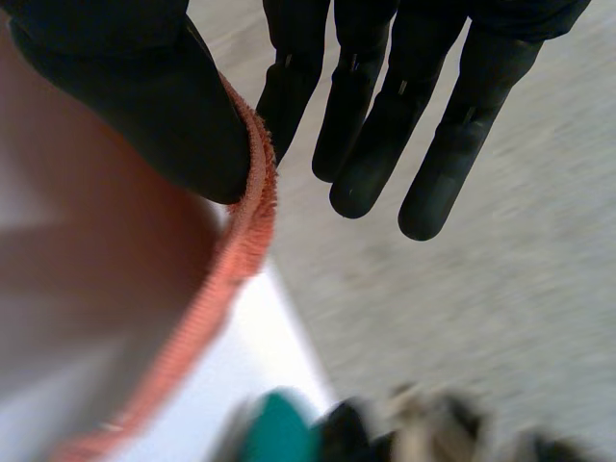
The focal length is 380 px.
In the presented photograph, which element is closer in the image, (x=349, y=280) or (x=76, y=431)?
(x=76, y=431)

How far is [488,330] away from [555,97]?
327mm

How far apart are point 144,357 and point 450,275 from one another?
0.425m

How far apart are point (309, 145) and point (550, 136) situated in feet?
1.064

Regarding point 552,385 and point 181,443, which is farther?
point 552,385

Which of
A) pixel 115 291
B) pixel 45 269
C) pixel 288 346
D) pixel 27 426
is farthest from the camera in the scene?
pixel 288 346

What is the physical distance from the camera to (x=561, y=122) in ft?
1.625

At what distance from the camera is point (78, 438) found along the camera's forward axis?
18.3 centimetres

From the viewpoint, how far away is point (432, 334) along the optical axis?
546 millimetres

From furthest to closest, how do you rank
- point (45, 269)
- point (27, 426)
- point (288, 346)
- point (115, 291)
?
point (288, 346), point (115, 291), point (45, 269), point (27, 426)

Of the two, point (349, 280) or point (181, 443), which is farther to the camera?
point (349, 280)

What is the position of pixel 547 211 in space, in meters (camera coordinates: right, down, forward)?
(0.326, -0.022, 0.507)

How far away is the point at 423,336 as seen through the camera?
1.801 ft

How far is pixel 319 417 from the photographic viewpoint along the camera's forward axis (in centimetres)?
49.1

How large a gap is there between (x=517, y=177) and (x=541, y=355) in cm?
24.9

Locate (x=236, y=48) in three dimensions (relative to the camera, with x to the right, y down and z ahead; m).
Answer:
(-0.103, -0.270, 0.568)

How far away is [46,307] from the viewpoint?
0.645 feet

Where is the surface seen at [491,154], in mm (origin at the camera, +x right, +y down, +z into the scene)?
(254, -100, 514)

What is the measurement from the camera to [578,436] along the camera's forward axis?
0.519m

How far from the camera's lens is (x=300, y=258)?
1.882 ft

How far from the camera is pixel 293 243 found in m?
0.574

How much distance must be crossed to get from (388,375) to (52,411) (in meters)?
0.475

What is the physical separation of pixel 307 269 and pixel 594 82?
45.6 cm
